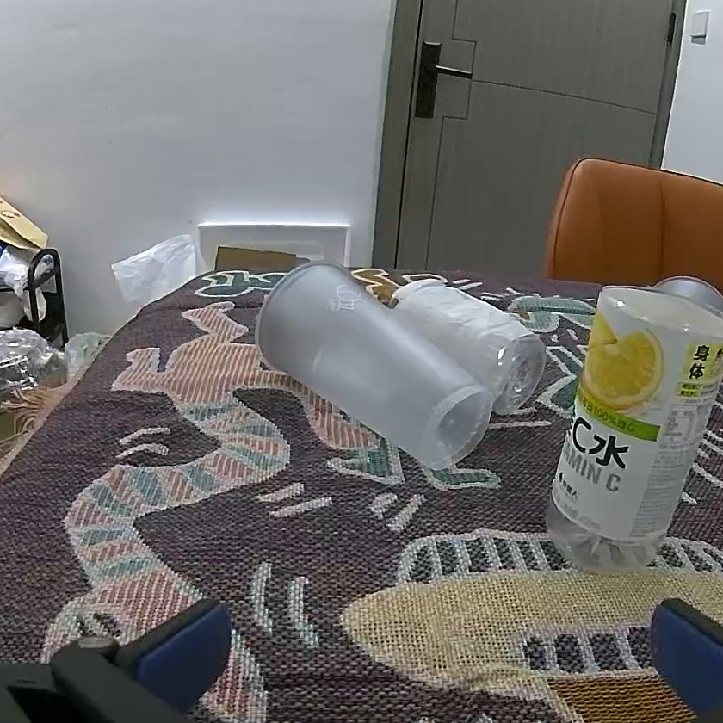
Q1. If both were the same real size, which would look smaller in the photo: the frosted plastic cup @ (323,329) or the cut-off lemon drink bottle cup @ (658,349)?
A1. the frosted plastic cup

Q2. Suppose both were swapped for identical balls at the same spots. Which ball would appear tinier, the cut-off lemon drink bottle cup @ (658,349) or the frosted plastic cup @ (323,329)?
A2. the frosted plastic cup

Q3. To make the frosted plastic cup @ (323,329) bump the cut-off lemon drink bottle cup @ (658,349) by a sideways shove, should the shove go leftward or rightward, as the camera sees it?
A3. rightward

